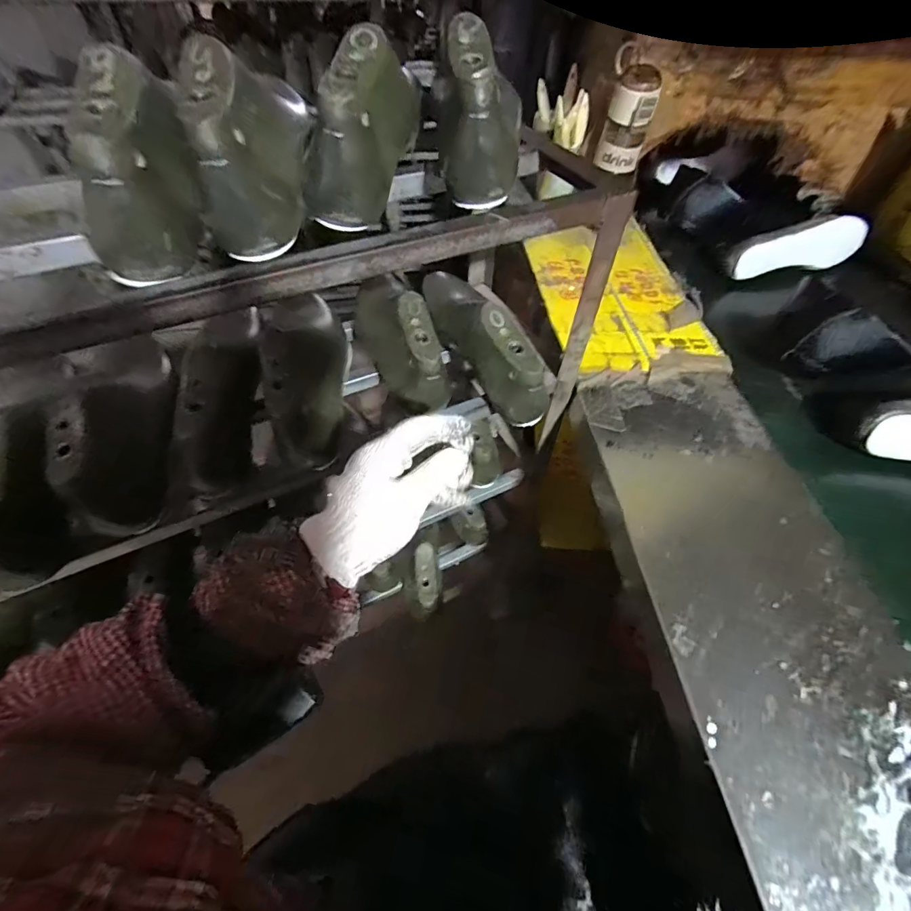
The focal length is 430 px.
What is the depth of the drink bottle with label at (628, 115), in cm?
68.1
